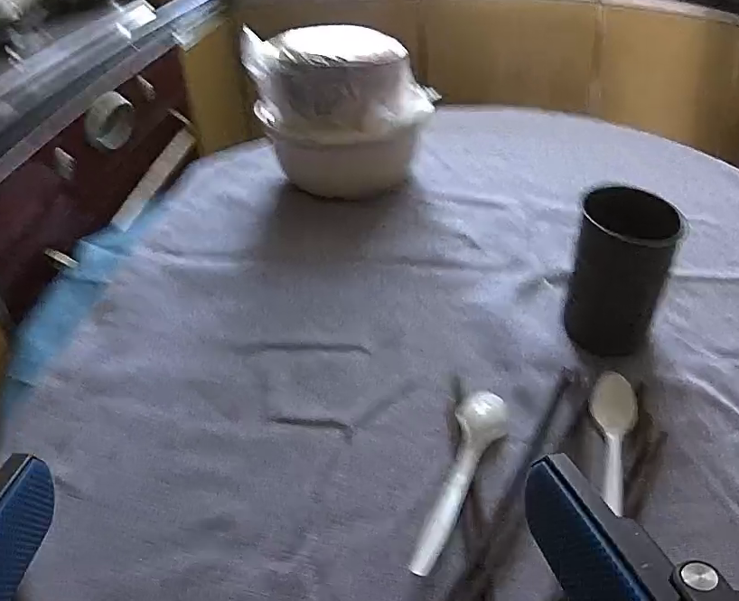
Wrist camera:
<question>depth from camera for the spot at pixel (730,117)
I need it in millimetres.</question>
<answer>1190 mm or so.</answer>
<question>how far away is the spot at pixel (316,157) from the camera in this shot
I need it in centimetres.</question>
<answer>That's 52.8 cm.</answer>
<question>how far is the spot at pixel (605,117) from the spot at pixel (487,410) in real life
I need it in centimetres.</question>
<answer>roughly 115.0 cm</answer>
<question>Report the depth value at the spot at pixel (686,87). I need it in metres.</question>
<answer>Maybe 1.162 m.</answer>
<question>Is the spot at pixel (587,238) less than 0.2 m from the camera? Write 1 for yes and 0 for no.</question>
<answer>0</answer>
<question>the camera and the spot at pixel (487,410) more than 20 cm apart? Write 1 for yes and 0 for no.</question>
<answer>1</answer>
